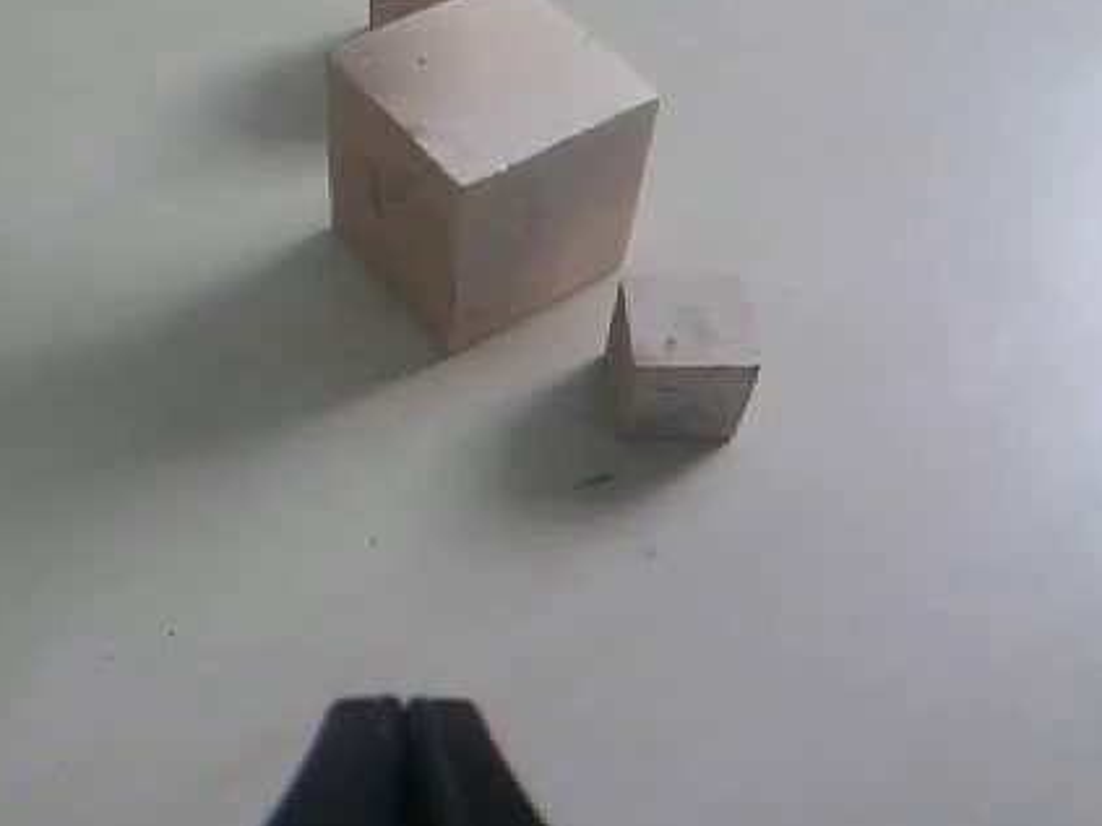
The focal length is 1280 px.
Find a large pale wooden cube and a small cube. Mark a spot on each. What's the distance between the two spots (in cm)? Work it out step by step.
Large pale wooden cube: at (491, 131), depth ≈ 40.4 cm
Small cube: at (681, 340), depth ≈ 40.9 cm
Gap in the image plane ≈ 8.9 cm
Depth gap = 40.9 − 40.4 = 0.5 cm
Total distance = √(gap in the image plane² + depth gap²) = √(8.9² + 0.5²) = 8.9 cm
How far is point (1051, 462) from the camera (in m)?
0.43
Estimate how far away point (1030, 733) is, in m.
0.37
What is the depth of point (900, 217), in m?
0.50
